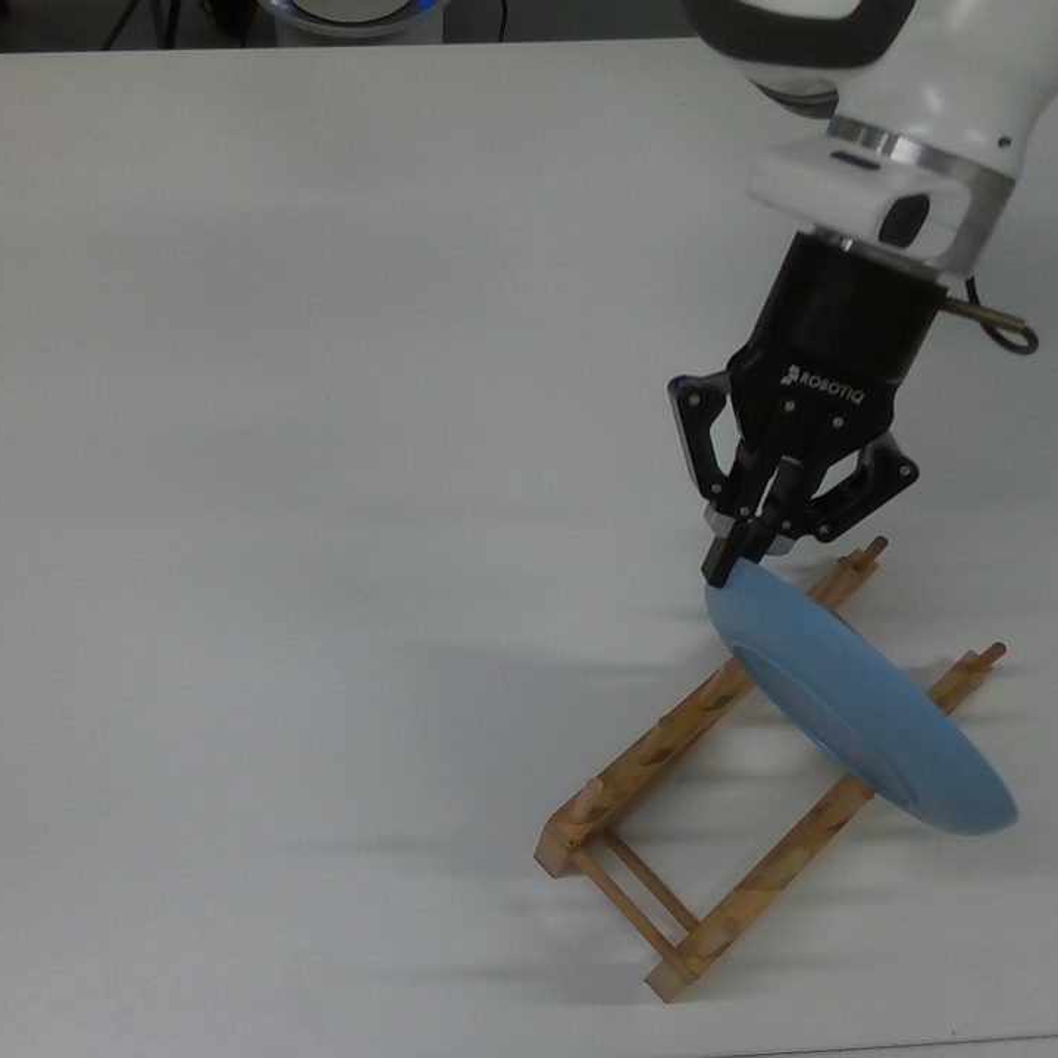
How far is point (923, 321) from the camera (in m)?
0.60
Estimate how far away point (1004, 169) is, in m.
0.57
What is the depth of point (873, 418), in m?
0.63
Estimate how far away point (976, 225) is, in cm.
57.9
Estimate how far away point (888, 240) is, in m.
0.59
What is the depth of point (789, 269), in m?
0.61
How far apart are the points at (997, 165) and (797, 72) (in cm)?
10.4
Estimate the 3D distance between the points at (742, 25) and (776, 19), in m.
0.02
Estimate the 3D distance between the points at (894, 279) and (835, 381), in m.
0.06
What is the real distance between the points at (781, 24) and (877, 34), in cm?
4.2
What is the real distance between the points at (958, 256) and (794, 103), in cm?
16.2
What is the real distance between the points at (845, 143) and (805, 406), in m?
0.12
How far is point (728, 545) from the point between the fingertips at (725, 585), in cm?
2.6
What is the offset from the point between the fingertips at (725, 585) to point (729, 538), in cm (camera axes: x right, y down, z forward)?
-0.1, -2.4, -1.6
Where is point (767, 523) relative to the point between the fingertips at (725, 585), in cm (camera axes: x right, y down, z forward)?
1.8, -3.1, -1.6
